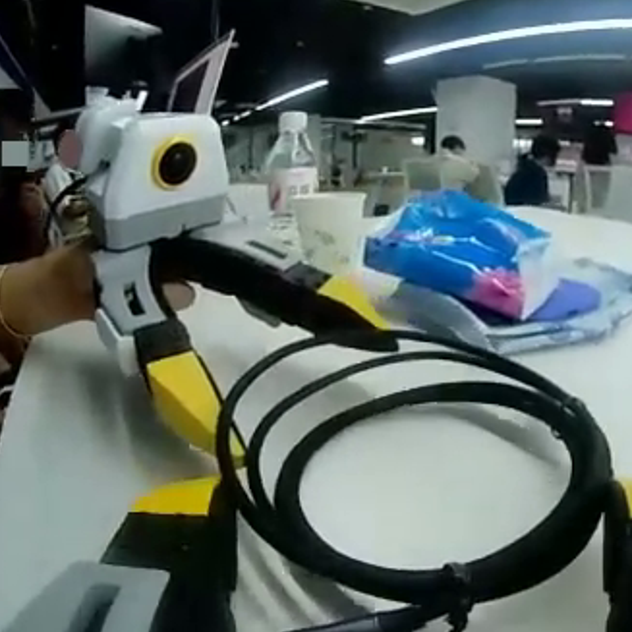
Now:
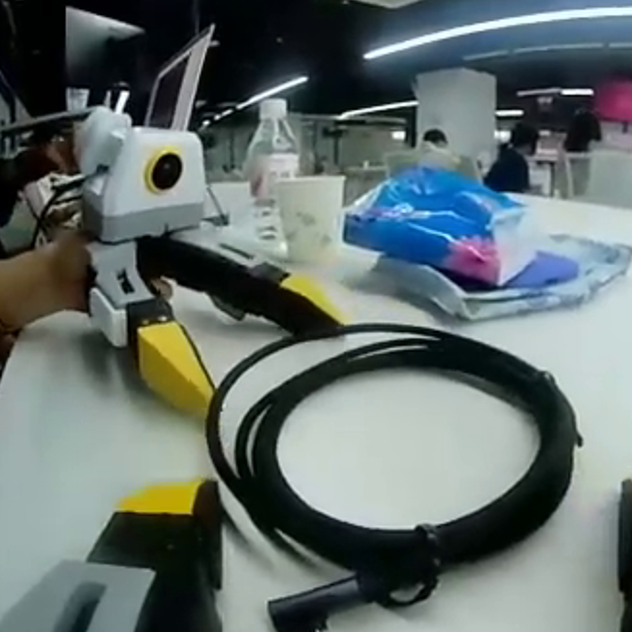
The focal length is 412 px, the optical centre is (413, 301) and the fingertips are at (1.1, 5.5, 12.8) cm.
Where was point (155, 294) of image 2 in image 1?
[168, 315]
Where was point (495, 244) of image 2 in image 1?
[520, 277]
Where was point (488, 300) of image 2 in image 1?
[510, 336]
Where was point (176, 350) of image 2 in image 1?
[191, 388]
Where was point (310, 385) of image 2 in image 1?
[329, 426]
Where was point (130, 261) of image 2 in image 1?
[141, 272]
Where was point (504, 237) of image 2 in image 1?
[528, 269]
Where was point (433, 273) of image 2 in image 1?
[455, 304]
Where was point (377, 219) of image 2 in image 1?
[399, 244]
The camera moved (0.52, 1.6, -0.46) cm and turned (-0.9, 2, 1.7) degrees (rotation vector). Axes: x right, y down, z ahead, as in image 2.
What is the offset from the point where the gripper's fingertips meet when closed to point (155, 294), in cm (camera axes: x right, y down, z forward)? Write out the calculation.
In image 1: (168, 315)
Lens distortion: too large to triangulate
Estimated depth ≈ 18.0 cm
Right of the camera ≈ -13.2 cm
Down from the camera ≈ -0.4 cm
From the fingertips = (right, down, depth) - fingertips = (-13.2, -0.4, 18.0) - (1.1, 5.5, 12.8) = (-14.3, -5.9, 5.2) cm
Would closing now pinch that exact spot? no
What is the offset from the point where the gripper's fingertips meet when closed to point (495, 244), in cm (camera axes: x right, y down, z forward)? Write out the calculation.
In image 1: (520, 277)
Lens distortion: small
Corrected for the turn = (520, 277) rotated by (0.9, -2, -1.7) degrees = (504, 268)
Disparity in y = 268 - 244 = 24 px
Pixels from centre = 268 - 301 = -33 px
Depth = (focal length * move down - pixels from centre * move ahead) / disparity = (412 * 1.6 - (-33) * (-0.46)) / 24 = (659.2 - 15.18) / 24 = 644.02 / 24 = 26.8 cm
Right of the camera ≈ 5.5 cm
Down from the camera ≈ -3.8 cm
From the fingertips = (right, down, depth) - fingertips = (5.5, -3.8, 26.8) - (1.1, 5.5, 12.8) = (4.4, -9.3, 14.0) cm
Would closing now pinch that exact spot? no
